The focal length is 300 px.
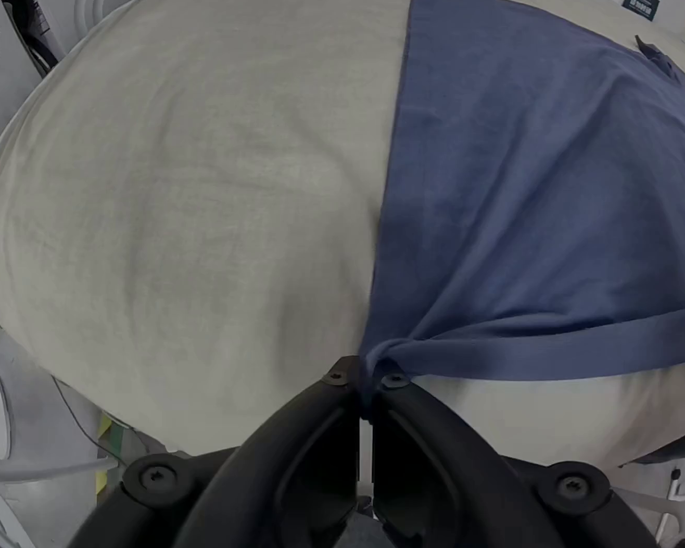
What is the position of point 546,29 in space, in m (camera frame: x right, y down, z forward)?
(0.252, -0.298, 0.219)

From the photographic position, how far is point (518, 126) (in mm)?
168

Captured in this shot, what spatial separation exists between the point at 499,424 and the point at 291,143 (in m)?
0.206

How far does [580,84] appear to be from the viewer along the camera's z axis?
0.594 ft

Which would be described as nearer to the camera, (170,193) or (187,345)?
(187,345)

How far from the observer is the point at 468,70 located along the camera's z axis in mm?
191

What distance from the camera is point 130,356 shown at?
146 mm

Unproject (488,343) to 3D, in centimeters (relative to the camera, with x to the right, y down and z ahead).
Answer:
(6.8, 3.5, 12.8)

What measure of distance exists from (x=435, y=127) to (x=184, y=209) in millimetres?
170

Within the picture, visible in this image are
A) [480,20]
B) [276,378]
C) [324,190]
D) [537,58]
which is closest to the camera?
[276,378]

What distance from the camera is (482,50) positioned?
0.665 ft

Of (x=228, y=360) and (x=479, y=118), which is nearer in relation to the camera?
(x=228, y=360)

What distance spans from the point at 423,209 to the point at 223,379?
13.7 cm

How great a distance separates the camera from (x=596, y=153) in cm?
15.8

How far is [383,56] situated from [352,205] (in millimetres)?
155

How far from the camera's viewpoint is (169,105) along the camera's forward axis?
202 millimetres

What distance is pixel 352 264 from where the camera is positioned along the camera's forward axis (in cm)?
14.8

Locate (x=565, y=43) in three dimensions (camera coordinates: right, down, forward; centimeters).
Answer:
(26.4, -26.6, 20.7)

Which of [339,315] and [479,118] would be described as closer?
[339,315]

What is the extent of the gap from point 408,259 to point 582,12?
0.657 m

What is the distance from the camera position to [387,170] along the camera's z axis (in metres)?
0.163

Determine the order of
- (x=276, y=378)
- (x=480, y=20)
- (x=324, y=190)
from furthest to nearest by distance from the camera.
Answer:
(x=480, y=20) > (x=324, y=190) > (x=276, y=378)

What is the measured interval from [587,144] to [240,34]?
1.168ft
